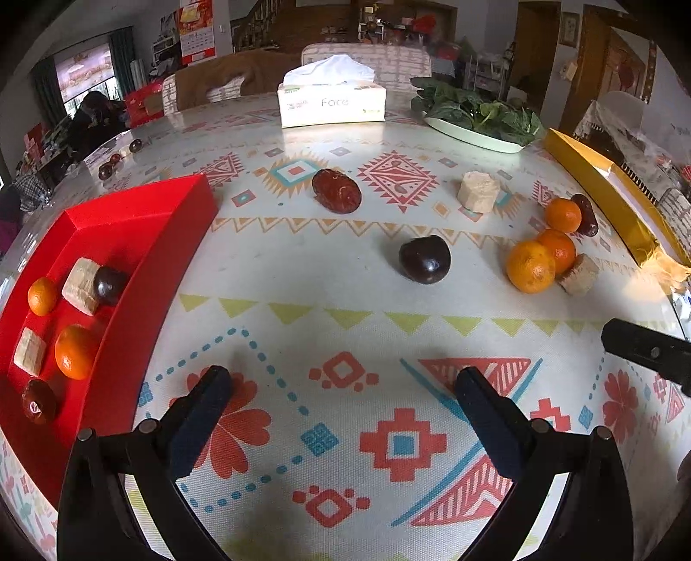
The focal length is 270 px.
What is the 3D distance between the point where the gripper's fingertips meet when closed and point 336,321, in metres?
0.02

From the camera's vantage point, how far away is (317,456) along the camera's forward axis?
95 mm

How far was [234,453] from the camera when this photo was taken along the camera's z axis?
0.09 metres

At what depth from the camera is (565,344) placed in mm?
121

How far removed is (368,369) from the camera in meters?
0.12

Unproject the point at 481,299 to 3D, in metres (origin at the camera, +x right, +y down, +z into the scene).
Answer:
(0.081, 0.005, 0.141)

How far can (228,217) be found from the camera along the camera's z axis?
185 millimetres

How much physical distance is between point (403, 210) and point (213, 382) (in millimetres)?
167

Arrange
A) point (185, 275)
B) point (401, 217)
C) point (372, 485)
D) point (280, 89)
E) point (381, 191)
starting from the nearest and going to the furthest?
1. point (372, 485)
2. point (185, 275)
3. point (401, 217)
4. point (381, 191)
5. point (280, 89)

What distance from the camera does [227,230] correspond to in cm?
17.6

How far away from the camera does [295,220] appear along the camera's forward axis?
0.18 meters

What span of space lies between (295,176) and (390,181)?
8.3 centimetres

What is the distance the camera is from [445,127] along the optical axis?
28.5 centimetres

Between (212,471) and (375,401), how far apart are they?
82mm

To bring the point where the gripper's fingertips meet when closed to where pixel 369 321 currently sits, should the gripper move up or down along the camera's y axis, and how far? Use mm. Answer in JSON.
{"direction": "up", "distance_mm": 19}

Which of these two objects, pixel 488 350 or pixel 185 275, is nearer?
pixel 488 350

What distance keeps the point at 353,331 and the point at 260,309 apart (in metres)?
0.05

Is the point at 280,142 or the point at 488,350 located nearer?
the point at 488,350

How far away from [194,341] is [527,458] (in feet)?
0.51

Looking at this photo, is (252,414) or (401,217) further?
(401,217)

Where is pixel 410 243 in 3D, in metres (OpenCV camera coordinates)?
(0.035, -0.025, 0.137)

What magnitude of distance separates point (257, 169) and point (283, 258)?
0.431 ft

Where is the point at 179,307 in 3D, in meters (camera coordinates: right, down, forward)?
(-0.099, 0.010, 0.138)

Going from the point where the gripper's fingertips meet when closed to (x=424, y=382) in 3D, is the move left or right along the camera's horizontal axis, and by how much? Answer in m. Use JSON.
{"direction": "right", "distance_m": 0.037}

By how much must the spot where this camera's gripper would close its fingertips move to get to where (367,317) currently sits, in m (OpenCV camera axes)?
(0.012, -0.021, 0.005)

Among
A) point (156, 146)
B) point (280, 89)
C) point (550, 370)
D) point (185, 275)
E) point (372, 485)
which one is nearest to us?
point (372, 485)

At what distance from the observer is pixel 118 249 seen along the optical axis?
6.55 inches
